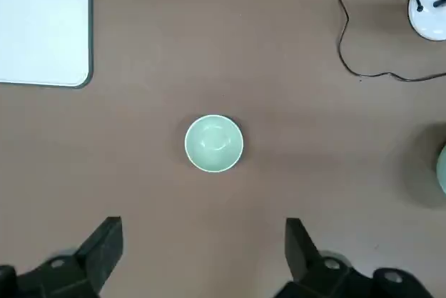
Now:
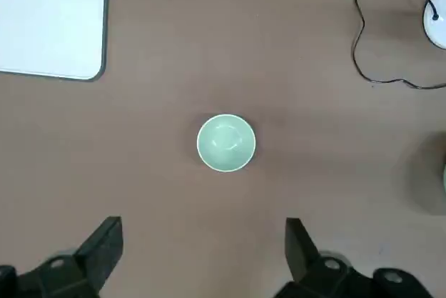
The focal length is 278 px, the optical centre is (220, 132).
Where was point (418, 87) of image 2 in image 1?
[406, 80]
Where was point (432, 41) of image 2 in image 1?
[418, 32]
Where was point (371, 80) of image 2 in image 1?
[358, 74]
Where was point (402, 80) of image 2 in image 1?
[389, 73]
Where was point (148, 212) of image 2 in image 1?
[140, 216]
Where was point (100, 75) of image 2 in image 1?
[88, 81]
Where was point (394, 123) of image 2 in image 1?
[385, 118]
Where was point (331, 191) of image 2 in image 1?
[323, 188]
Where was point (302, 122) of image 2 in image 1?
[290, 120]
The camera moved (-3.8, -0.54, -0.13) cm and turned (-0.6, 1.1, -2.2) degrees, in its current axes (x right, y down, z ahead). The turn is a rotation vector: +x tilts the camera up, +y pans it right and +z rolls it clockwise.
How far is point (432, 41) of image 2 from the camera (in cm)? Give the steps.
In image 1: (418, 32)
Lens distortion: small
Corrected for the turn = (418, 32) rotated by (0.6, -1.1, 2.2) degrees = (414, 38)
Shift in x = 414 − 432 = -18 px
Pixels from centre = 414 − 220 = 194 px
Depth = (focal length × move right − pixels from centre × move ahead) / shift = (278 × (-3.8) − 194 × (-0.13)) / (-18) = (-1056.4 − (-25.22)) / (-18) = -1031.18 / (-18) = 57.3 cm
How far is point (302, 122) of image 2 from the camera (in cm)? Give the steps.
In image 1: (290, 120)
Lens distortion: small
Corrected for the turn = (290, 120) rotated by (0.6, -1.1, 2.2) degrees = (285, 120)
Shift in x = 285 − 302 = -17 px
Pixels from centre = 285 − 220 = 65 px
Depth = (focal length × move right − pixels from centre × move ahead) / shift = (278 × (-3.8) − 65 × (-0.13)) / (-17) = (-1056.4 − (-8.45)) / (-17) = -1047.95 / (-17) = 61.6 cm
